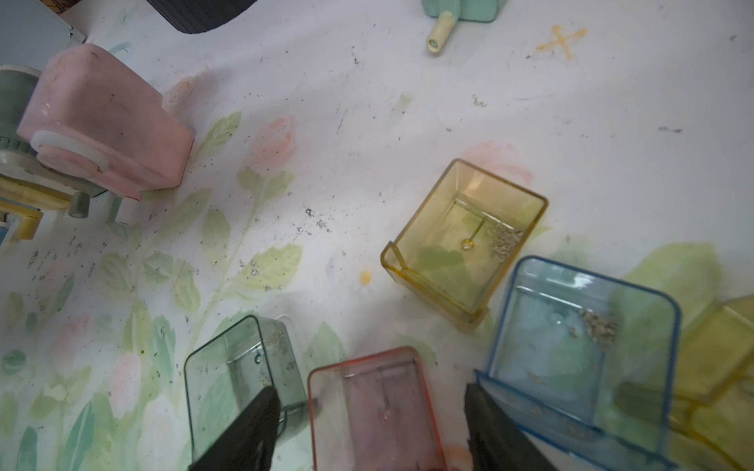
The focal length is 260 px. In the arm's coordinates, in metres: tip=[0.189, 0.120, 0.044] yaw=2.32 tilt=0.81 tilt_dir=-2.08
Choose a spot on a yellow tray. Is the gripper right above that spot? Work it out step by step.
Yellow tray: at (465, 240)
Going straight down, the gripper lands at: (396, 379)
Gap right in the image ~ 0.039 m
Gap up in the image ~ 0.064 m
Image right, in the arm's axes = (cos(yaw), sin(yaw)) = (cos(2.32), sin(2.32)) = (-0.681, 0.732)
Image up, in the arm's axes = (-sin(yaw), cos(yaw)) = (-0.732, -0.681)
Move = gap right * image right + gap up * image up = 0.039 * (-0.681, 0.732) + 0.064 * (-0.732, -0.681) = (-0.073, -0.015) m
Target = tip + move = (0.189, 0.120) + (-0.073, -0.015) = (0.116, 0.105) m
Length of the move = sqrt((-0.073)**2 + (-0.015)**2) = 0.075 m
Lined up (within 0.02 m)? 0.075 >= 0.02, so no
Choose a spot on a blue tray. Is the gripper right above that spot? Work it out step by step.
Blue tray: at (579, 350)
Going straight down, the gripper lands at: (396, 379)
Gap right in the image ~ 0.080 m
Gap up in the image ~ 0.014 m
Image right, in the arm's axes = (cos(yaw), sin(yaw)) = (cos(2.32), sin(2.32)) = (-0.681, 0.732)
Image up, in the arm's axes = (-sin(yaw), cos(yaw)) = (-0.732, -0.681)
Move = gap right * image right + gap up * image up = 0.080 * (-0.681, 0.732) + 0.014 * (-0.732, -0.681) = (-0.065, 0.049) m
Target = tip + move = (0.189, 0.120) + (-0.065, 0.049) = (0.124, 0.169) m
Length of the move = sqrt((-0.065)**2 + 0.049**2) = 0.081 m
Lined up (within 0.02 m)? 0.081 >= 0.02, so no
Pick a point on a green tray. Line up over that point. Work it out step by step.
Green tray: at (240, 379)
Going straight down, the gripper lands at: (396, 379)
Gap right in the image ~ -0.094 m
Gap up in the image ~ -0.004 m
Image right, in the arm's axes = (cos(yaw), sin(yaw)) = (cos(2.32), sin(2.32)) = (-0.681, 0.732)
Image up, in the arm's axes = (-sin(yaw), cos(yaw)) = (-0.732, -0.681)
Move = gap right * image right + gap up * image up = -0.094 * (-0.681, 0.732) + (-0.004) * (-0.732, -0.681) = (0.067, -0.066) m
Target = tip + move = (0.189, 0.120) + (0.067, -0.066) = (0.256, 0.054) m
Length of the move = sqrt(0.067**2 + (-0.066)**2) = 0.094 m
Lined up already (within 0.02 m)? 0.094 >= 0.02, so no
